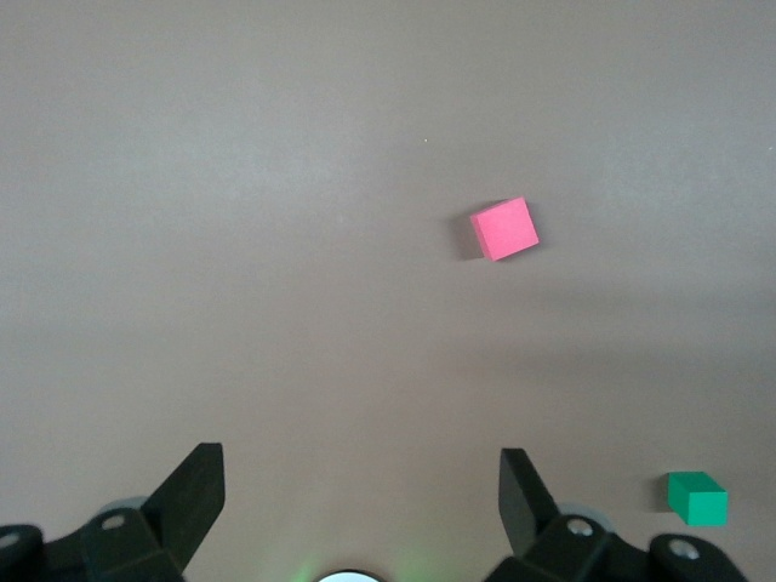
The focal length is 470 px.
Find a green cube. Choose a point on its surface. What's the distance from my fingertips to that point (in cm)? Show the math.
Where the fingertips would meet: pixel (362, 473), depth ≈ 16.4 cm
Green cube: pixel (696, 497), depth ≈ 61.4 cm
Forward = object depth − fingertip depth = 61.4 − 16.4 = 45.0 cm
Right of the fingertips ≈ 41.3 cm
Down from the fingertips ≈ 20.4 cm
Straight-line distance = √(forward² + right² + down²) = √(45.0² + 41.3² + 20.4²) = 64.4 cm
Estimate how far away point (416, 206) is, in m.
0.62
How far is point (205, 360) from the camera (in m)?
0.66
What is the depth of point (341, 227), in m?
0.63
